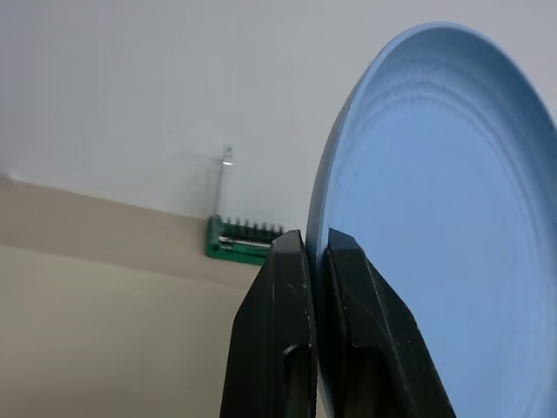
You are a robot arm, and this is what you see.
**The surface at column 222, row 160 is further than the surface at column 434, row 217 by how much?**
45.1cm

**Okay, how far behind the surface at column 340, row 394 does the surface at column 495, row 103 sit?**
10.6cm

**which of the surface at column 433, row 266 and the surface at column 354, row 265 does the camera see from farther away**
the surface at column 433, row 266

